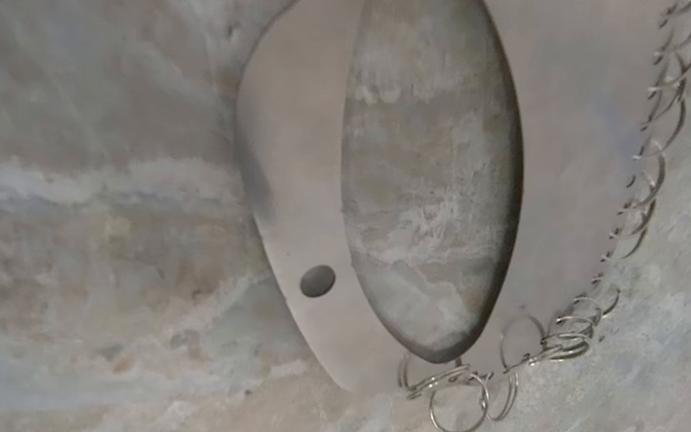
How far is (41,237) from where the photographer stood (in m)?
0.101

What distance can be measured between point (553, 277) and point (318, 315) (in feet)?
0.312

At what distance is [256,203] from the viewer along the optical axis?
11.6 centimetres

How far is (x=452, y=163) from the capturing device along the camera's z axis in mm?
136

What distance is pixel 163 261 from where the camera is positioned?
113 millimetres

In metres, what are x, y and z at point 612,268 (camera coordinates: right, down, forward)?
(0.112, 0.020, 0.199)

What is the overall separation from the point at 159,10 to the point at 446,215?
8.3 cm

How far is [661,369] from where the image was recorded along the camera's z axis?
0.282m

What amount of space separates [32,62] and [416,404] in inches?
5.63

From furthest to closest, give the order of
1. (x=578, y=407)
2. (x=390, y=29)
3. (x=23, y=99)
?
(x=578, y=407)
(x=390, y=29)
(x=23, y=99)

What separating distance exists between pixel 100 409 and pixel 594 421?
0.854 ft

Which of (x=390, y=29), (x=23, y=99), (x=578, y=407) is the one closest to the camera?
(x=23, y=99)

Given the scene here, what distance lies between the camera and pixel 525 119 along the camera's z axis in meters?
0.141

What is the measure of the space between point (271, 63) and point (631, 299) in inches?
7.72

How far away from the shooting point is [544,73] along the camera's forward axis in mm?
137

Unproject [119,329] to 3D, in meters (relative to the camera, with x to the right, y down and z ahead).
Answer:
(-0.048, 0.024, 0.115)

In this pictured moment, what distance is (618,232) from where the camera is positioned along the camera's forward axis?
0.188 m

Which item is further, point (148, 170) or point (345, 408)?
point (345, 408)

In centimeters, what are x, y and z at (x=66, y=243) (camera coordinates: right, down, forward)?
(-5.1, 0.6, 10.3)

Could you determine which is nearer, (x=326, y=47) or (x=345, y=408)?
(x=326, y=47)

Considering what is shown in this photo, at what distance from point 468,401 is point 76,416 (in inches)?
5.37

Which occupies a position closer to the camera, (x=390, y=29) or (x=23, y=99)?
(x=23, y=99)

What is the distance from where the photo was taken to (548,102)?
14.2cm
